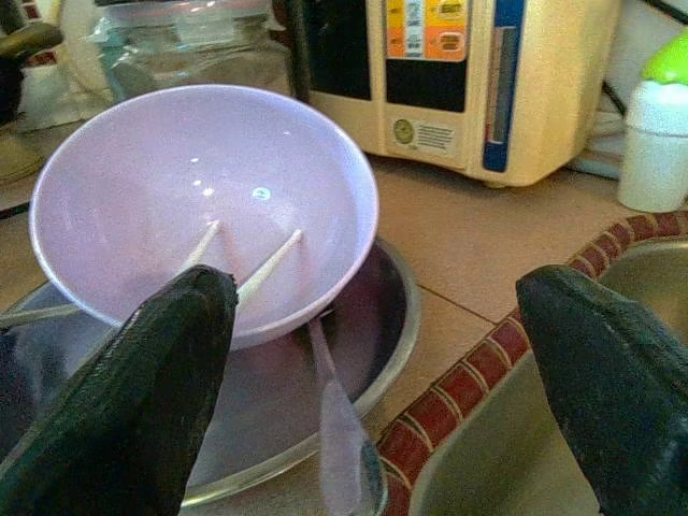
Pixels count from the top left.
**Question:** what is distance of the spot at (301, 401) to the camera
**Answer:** 0.172 m

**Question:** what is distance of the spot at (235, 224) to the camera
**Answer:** 0.229 m

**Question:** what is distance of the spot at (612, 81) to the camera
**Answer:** 0.346 m

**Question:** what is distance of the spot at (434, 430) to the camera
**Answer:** 0.164 m

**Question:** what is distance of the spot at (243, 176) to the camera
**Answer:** 0.236 m

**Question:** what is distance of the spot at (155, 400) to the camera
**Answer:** 0.061 m

